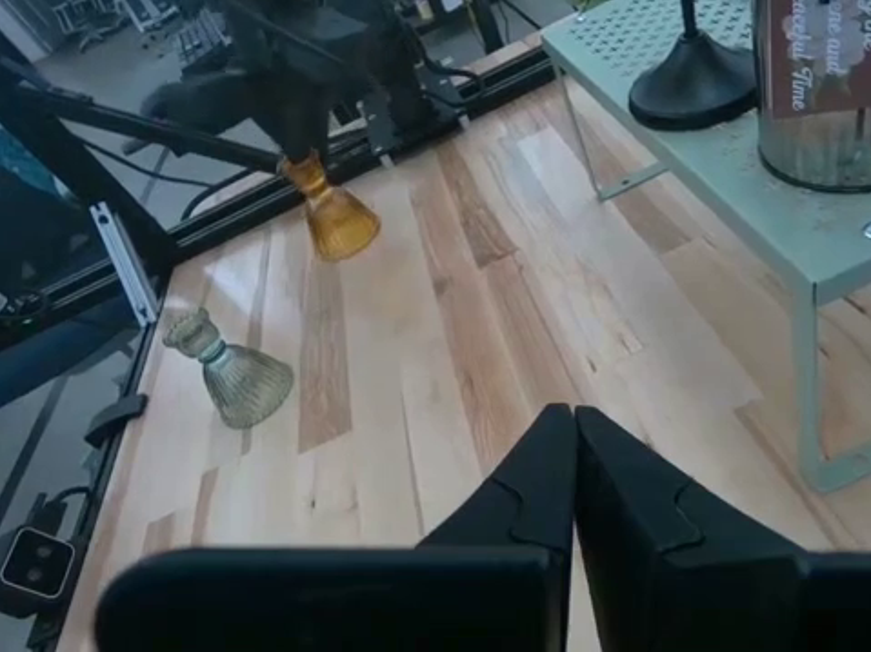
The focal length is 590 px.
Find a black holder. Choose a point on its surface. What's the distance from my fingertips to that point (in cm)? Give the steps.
Where the fingertips would meet: at (575, 429), depth ≈ 10.9 cm
Black holder: at (691, 91), depth ≈ 27.4 cm
Ahead = object depth − fingertip depth = 27.4 − 10.9 = 16.5 cm
Right of the fingertips ≈ 7.1 cm
Down from the fingertips ≈ -12.9 cm
Straight-line distance = √(ahead² + right² + down²) = √(16.5² + 7.1² + (-12.9)²) = 22.1 cm
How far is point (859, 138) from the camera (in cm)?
19.9
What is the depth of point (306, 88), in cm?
48.1
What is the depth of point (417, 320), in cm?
49.7
